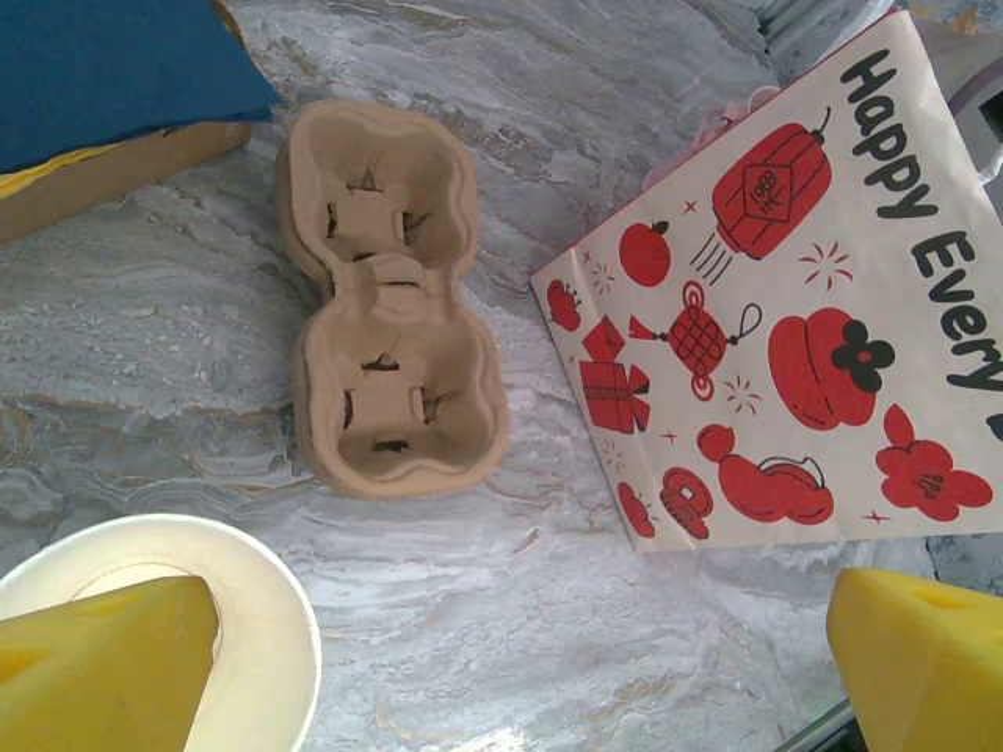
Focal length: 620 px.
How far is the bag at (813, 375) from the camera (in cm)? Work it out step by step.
Actual size ≈ 20.2 cm
Endpoints: (716, 135), (878, 535)
Apparent size = sqrt((878 - 716)^2 + (535 - 135)^2) = 432 px
Depth = focal length * actual size / apparent size = 620 * 20.2 / 432 = 29.0 cm
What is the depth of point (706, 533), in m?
0.370
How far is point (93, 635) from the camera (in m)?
0.071
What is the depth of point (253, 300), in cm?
34.0
